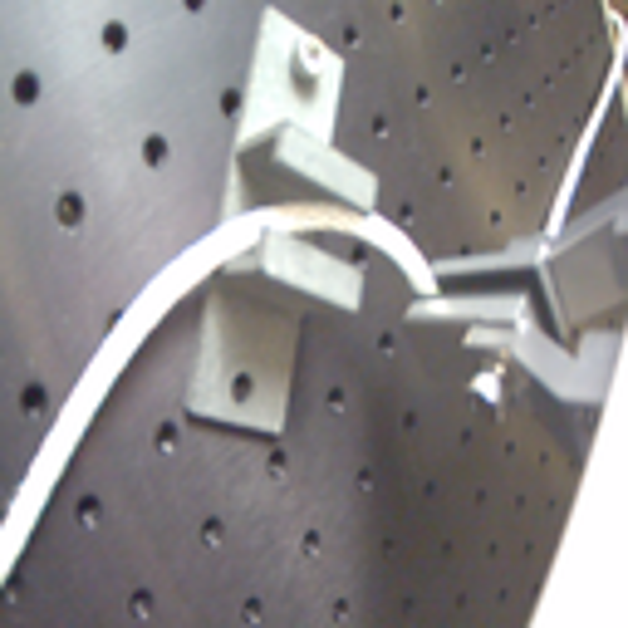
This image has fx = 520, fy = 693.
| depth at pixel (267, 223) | 12.6 cm |
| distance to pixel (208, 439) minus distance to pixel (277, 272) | 2.3 cm |
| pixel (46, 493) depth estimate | 10.2 cm |
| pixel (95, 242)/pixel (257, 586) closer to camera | pixel (95, 242) |
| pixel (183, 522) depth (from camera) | 13.0 cm |
